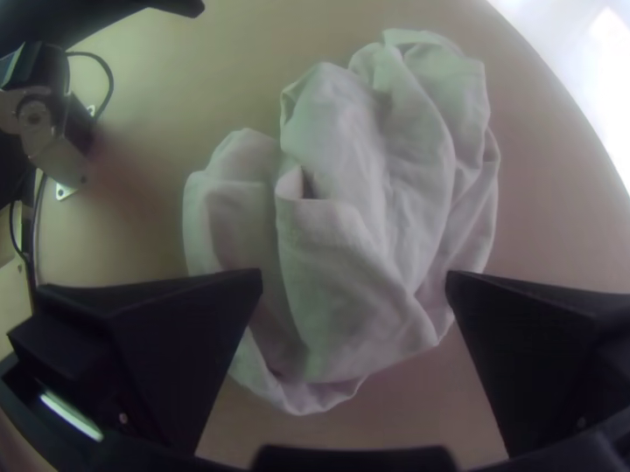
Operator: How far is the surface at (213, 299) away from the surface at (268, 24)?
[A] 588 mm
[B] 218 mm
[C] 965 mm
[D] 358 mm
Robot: D
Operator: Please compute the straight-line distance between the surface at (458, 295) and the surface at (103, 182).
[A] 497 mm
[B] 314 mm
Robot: B
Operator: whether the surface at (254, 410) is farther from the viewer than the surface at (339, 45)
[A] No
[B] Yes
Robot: A
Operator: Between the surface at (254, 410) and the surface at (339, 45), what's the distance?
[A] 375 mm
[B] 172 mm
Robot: A
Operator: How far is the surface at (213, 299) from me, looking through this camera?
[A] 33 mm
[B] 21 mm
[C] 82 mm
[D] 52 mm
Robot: C
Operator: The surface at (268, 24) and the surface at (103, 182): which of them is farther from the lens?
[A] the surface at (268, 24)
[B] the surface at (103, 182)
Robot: A
